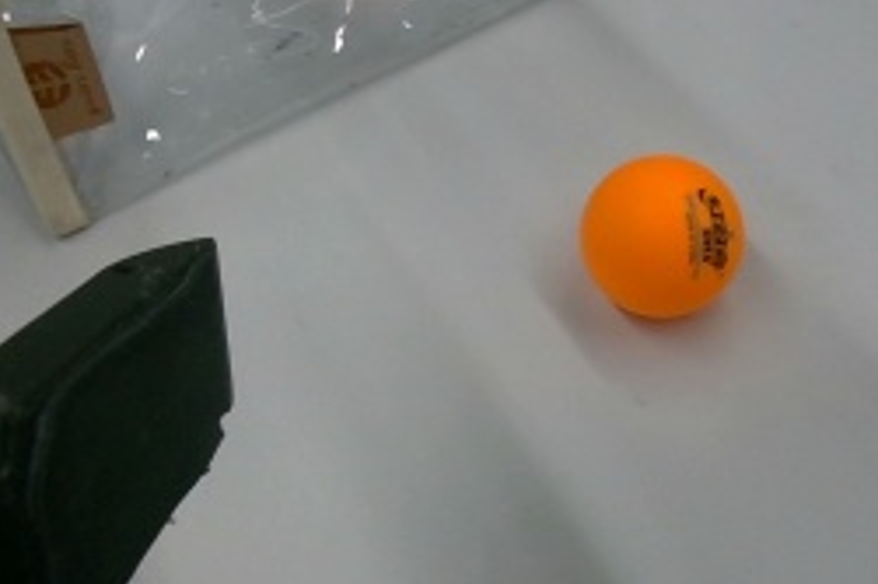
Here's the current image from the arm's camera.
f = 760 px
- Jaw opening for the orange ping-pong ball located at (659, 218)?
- about 3.8 centimeters
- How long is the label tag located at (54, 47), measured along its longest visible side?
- about 3.0 centimeters
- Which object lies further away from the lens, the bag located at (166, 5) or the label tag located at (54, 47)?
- the bag
